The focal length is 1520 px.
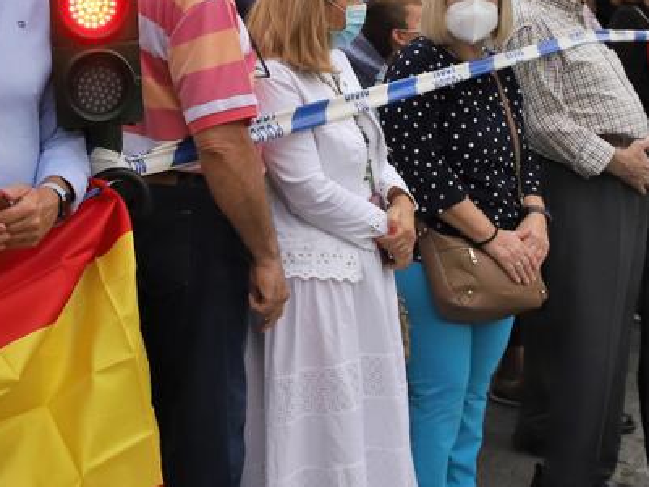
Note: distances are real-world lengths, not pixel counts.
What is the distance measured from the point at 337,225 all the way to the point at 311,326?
30 centimetres

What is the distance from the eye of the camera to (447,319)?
4.93 m

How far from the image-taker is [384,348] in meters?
4.55

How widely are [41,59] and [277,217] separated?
109 centimetres

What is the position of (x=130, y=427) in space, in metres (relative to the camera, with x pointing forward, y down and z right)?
(3.56, 0.43, -0.45)

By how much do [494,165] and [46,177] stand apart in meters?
1.94

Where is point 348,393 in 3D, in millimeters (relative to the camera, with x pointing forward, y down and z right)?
(4401, 427, 65)

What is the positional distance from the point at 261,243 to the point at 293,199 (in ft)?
0.97

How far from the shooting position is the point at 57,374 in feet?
11.0

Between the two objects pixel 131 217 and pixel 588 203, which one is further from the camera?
pixel 588 203

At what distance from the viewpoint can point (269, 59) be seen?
174 inches

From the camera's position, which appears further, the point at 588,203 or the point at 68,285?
the point at 588,203

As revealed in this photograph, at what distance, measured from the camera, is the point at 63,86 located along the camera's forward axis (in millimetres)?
3460

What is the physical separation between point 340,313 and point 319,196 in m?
0.34

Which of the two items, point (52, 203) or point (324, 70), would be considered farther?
point (324, 70)

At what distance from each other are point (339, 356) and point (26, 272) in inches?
50.8

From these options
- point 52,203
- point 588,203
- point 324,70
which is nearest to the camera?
point 52,203

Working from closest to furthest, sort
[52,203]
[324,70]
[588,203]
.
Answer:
1. [52,203]
2. [324,70]
3. [588,203]

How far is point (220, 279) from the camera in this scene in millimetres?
4099

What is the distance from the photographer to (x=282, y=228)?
4.40m

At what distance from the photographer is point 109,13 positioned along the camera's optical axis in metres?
3.45

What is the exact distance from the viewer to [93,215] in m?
3.50

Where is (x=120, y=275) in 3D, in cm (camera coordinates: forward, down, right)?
(353, 8, -47)
